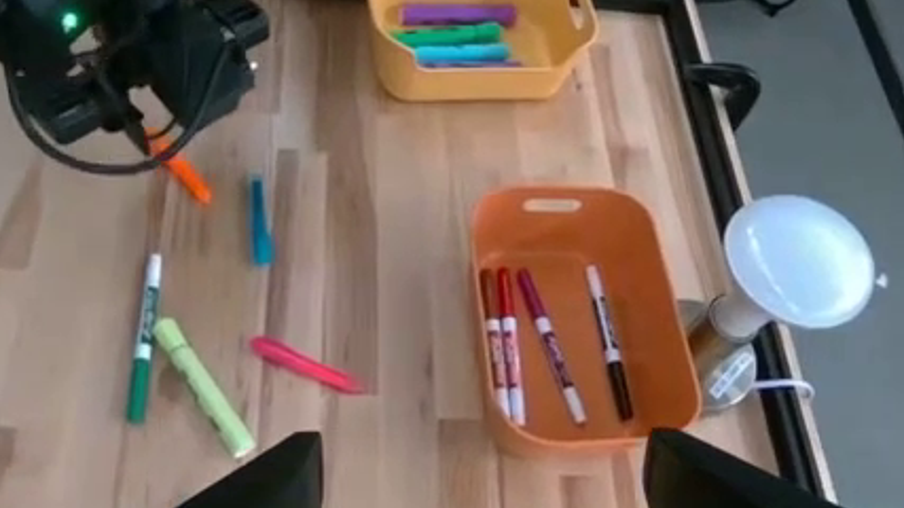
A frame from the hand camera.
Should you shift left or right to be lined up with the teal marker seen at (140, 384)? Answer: From the hand's current position, the teal marker seen at (140, 384) is to the left.
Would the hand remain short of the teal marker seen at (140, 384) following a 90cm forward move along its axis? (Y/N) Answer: N.
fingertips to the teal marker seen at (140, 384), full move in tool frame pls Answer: In the end effector's own frame, reaching the teal marker seen at (140, 384) takes a move of 21.8cm left, 14.8cm down and 35.5cm forward.
